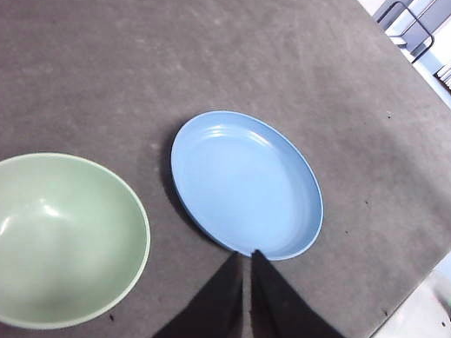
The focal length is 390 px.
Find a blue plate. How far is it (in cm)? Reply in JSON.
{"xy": [245, 183], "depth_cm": 47.2}
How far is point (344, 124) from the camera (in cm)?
67.1
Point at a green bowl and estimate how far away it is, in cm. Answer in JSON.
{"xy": [50, 237], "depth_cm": 33.7}
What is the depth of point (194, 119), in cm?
46.1
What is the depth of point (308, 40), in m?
0.775
